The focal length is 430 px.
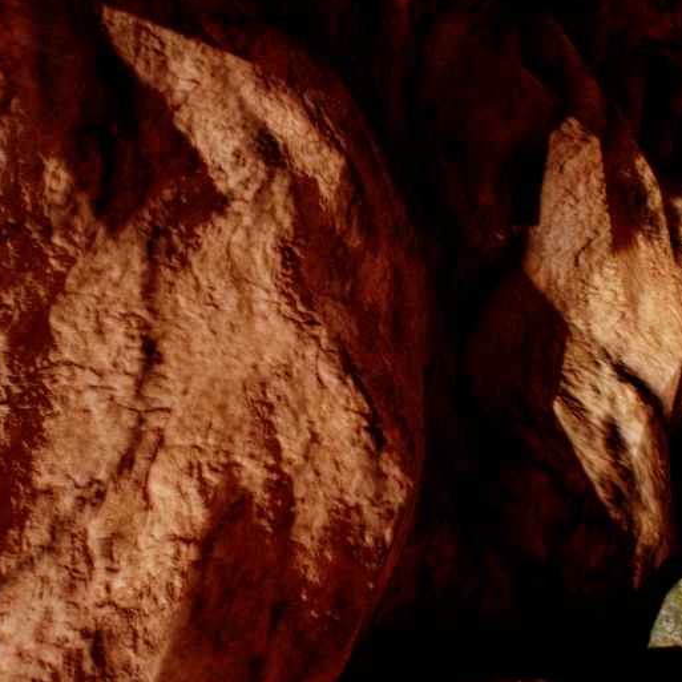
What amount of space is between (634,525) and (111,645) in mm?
4432

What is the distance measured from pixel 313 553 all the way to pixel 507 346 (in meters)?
3.06

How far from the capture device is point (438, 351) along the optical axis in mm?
3529

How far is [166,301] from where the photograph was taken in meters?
2.03

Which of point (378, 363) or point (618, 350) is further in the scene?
point (618, 350)

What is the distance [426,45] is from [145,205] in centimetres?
330

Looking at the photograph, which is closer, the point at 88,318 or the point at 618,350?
the point at 88,318

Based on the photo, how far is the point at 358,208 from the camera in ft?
9.23

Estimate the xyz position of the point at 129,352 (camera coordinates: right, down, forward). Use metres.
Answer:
(-0.97, 0.05, 1.88)

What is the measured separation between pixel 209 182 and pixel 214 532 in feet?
5.91

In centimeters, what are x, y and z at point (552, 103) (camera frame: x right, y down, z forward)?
(218, -249, 458)

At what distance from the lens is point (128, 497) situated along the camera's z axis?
1680 millimetres

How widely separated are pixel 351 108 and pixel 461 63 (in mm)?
2012

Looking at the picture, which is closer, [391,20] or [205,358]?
[205,358]

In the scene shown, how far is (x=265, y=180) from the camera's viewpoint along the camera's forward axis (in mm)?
2483

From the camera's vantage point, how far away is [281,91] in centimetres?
277

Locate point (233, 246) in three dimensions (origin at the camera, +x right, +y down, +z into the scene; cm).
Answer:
(-61, -52, 231)

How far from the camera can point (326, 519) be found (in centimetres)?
207

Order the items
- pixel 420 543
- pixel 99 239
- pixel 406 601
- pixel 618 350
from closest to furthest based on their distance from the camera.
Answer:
pixel 99 239 < pixel 420 543 < pixel 406 601 < pixel 618 350

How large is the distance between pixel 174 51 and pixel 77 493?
2491 mm

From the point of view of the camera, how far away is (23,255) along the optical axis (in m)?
1.79

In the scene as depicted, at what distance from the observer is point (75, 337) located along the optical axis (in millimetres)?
1803

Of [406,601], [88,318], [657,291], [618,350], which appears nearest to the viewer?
[88,318]
